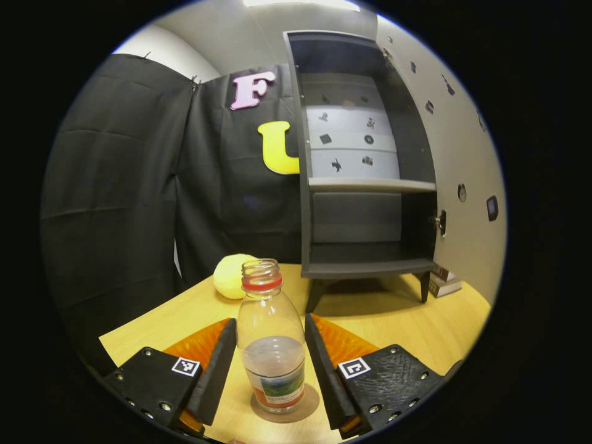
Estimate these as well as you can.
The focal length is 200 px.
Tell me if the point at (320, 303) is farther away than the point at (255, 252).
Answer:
no
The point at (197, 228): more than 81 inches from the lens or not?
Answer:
no
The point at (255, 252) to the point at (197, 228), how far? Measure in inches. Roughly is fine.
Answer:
It's about 16 inches.
